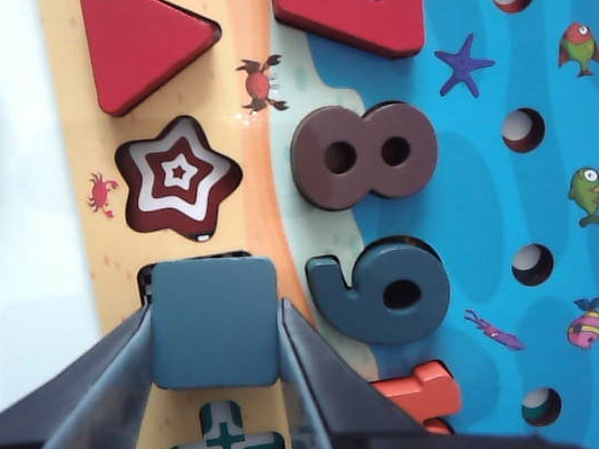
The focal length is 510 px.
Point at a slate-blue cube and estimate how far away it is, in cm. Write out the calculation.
Pixel: (212, 315)
Edge pixels: (212, 259), (217, 386)
Size in pixels = sqrt((217 - 212)^2 + (386 - 259)^2) = 127 px
Actual size ≈ 2.8 cm
Distance from the camera = focal length * actual size / size in pixels = 510 * 2.8 / 127 = 11.2 cm
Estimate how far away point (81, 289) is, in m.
0.149
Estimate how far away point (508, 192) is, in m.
0.150
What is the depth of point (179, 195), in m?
0.150
